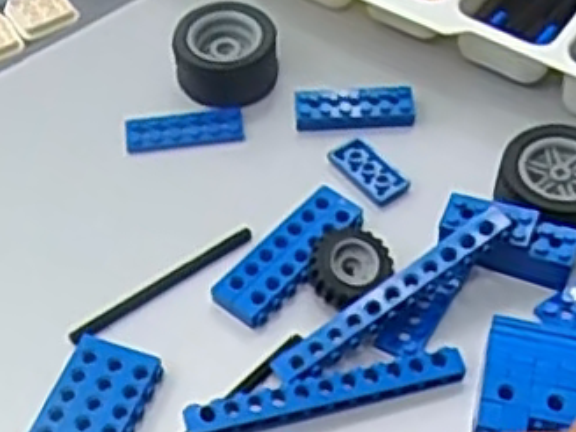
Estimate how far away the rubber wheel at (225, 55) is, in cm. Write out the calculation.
Edges: (225, 1), (225, 108)
Actual size ~ 4.5 cm
Size in pixels = 108 - 1 = 107 px
Focal length ~ 1000 px
Depth = focal length * actual size / size in pixels = 1000 * 4.5 / 107 = 42.1 cm
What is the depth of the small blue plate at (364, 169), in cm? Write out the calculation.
Edges: (339, 145), (398, 199)
Actual size ~ 3.2 cm
Size in pixels = sqrt((398 - 339)**2 + (199 - 145)**2) = 80 px
Depth = focal length * actual size / size in pixels = 1000 * 3.2 / 80 = 40.0 cm
